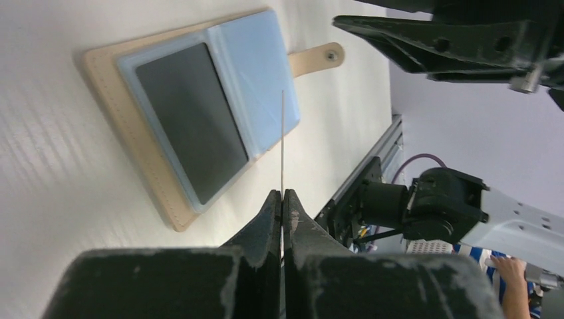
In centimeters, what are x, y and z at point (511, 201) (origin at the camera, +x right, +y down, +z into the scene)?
(26.7, 4.8, 33.9)

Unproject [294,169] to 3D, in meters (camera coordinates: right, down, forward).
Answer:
(0.007, 0.009, 0.279)

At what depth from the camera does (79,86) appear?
124mm

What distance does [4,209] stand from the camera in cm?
10.7

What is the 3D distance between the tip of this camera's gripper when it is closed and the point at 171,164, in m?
0.066

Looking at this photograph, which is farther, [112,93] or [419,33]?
[419,33]

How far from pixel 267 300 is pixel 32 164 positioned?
11.6 centimetres

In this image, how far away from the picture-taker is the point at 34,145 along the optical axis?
0.113 m

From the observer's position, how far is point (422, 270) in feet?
0.104

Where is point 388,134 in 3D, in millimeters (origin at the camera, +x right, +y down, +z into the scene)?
(201, -51, 566)

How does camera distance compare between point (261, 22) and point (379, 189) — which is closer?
point (261, 22)

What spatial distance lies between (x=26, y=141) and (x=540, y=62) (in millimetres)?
239

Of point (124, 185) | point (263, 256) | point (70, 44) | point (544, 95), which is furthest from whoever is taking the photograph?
point (544, 95)

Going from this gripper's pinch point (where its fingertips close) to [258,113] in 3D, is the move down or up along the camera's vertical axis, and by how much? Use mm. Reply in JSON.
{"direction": "up", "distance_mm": 54}

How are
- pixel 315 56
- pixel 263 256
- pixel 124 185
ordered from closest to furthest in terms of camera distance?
pixel 263 256 → pixel 124 185 → pixel 315 56

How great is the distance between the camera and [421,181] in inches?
14.37

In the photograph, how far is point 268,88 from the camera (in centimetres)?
22.3

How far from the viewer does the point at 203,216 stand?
18.7 centimetres

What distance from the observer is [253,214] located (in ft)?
0.758

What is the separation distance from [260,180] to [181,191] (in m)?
0.078

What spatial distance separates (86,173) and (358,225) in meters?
0.358

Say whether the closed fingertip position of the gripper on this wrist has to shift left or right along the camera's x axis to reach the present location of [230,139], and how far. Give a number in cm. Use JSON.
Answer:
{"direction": "left", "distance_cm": 3.6}

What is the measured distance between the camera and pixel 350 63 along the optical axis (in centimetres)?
38.4

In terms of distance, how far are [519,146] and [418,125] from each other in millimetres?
189

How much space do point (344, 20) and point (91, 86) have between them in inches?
6.57

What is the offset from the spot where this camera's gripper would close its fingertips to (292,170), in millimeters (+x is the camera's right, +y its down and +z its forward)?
(7, -9, 126)

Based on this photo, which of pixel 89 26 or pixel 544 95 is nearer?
pixel 89 26
